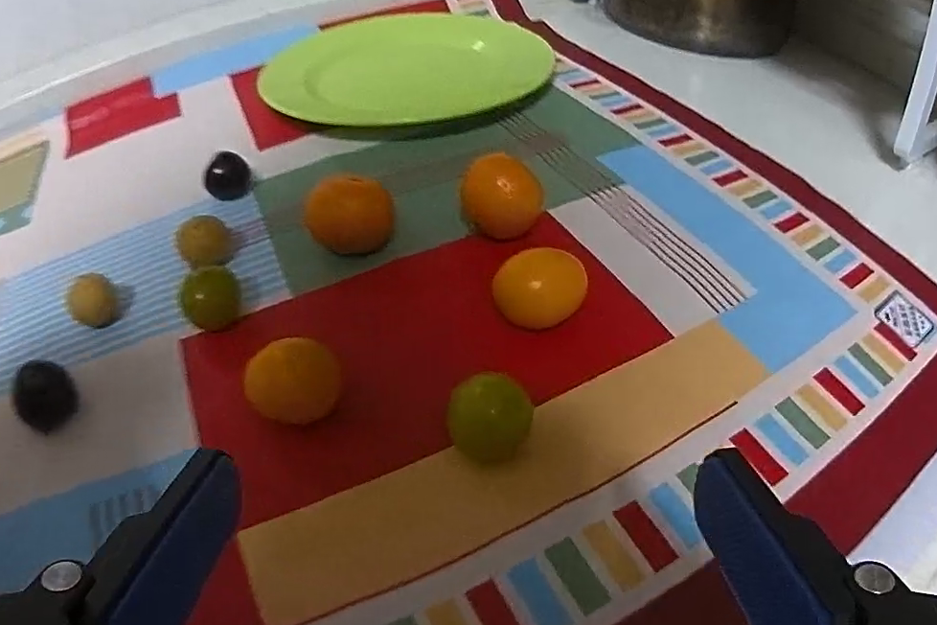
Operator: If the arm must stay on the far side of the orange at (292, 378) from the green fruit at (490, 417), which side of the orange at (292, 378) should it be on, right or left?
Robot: left
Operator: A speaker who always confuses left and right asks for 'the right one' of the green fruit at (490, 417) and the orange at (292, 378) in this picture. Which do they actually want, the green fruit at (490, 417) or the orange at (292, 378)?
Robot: the orange
